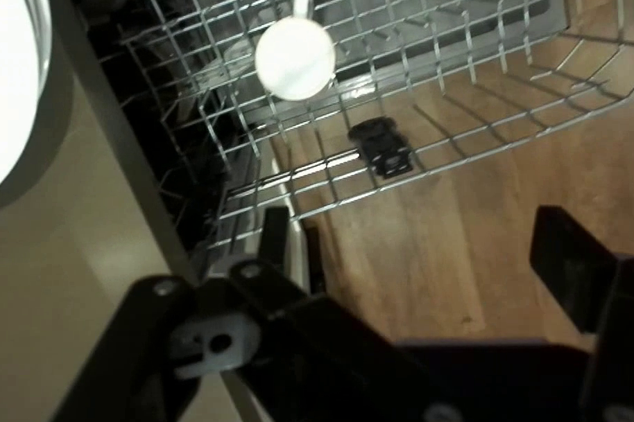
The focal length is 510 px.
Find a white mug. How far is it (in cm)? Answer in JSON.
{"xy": [295, 58], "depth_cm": 51.7}
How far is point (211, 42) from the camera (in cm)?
59.6
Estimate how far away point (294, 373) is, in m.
0.098
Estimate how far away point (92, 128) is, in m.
0.304
